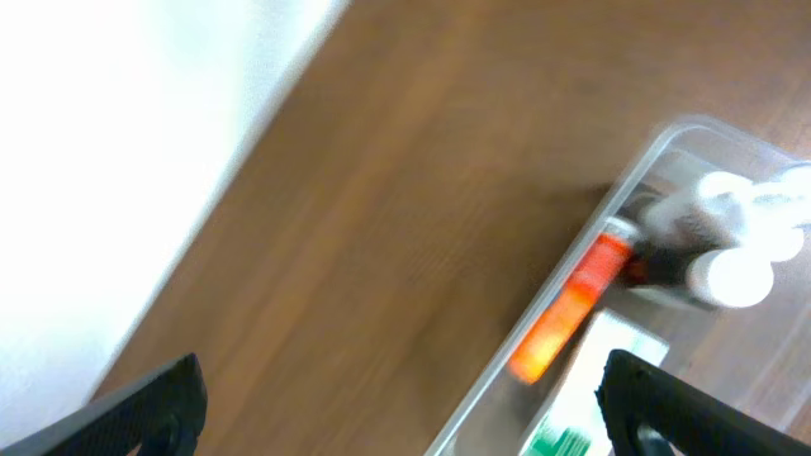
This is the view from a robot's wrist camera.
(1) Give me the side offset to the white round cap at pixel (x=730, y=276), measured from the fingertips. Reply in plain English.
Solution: Should be 174mm right.
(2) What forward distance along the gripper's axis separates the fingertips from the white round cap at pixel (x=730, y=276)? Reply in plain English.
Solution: Roughly 114mm ahead of the tips.
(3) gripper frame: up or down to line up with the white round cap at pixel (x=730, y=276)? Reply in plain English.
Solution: The gripper should go down.
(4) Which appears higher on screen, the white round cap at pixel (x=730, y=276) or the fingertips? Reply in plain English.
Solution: In the 2D image, the white round cap at pixel (x=730, y=276) appears higher than the fingertips.
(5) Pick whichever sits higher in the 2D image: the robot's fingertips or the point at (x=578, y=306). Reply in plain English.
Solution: The point at (x=578, y=306) is higher in the 2D image.
